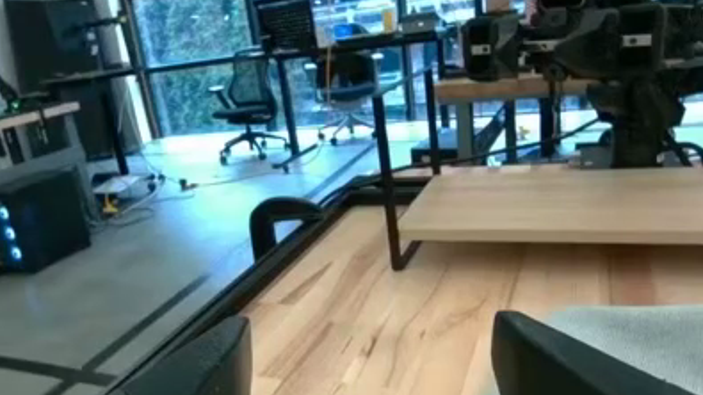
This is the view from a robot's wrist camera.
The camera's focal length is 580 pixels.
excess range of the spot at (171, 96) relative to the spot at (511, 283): 502 cm
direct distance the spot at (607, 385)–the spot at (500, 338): 3 cm
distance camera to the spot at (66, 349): 227 cm
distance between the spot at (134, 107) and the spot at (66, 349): 370 cm
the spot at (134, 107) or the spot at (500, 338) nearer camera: the spot at (500, 338)
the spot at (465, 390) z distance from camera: 39 cm
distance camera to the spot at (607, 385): 7 cm
